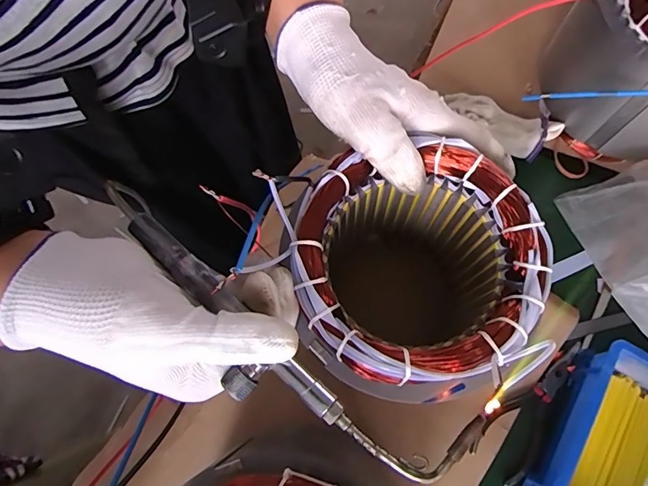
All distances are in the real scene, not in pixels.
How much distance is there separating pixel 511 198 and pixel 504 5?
1.173ft

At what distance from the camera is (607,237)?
341 millimetres

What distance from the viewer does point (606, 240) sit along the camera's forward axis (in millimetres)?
340

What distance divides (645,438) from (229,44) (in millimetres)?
416

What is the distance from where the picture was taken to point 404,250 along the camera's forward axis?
0.375m

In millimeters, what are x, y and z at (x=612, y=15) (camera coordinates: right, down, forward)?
(209, -164, 306)

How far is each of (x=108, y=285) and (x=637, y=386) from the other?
0.384 meters

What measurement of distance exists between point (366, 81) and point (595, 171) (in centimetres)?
30.7

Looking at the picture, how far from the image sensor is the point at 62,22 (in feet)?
0.829

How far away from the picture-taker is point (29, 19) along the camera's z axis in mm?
233

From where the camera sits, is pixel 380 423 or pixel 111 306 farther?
pixel 380 423

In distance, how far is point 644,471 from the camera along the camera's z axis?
0.325 metres

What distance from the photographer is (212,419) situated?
0.363 m

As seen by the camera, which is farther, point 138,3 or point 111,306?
point 138,3

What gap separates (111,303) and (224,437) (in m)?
0.225

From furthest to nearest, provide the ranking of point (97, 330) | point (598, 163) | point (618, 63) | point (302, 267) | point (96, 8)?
1. point (598, 163)
2. point (618, 63)
3. point (96, 8)
4. point (302, 267)
5. point (97, 330)

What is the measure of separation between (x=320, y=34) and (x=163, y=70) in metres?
0.218

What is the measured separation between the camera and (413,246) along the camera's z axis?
374 millimetres

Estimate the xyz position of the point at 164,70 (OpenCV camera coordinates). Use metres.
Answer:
(-0.144, -0.157, 0.398)

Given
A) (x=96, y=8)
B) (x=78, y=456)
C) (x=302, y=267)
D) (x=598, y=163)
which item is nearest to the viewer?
(x=302, y=267)

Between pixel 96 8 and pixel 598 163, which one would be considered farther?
pixel 598 163

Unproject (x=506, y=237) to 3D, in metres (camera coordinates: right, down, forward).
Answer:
(0.105, -0.003, 0.245)

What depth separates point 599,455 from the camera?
1.071ft
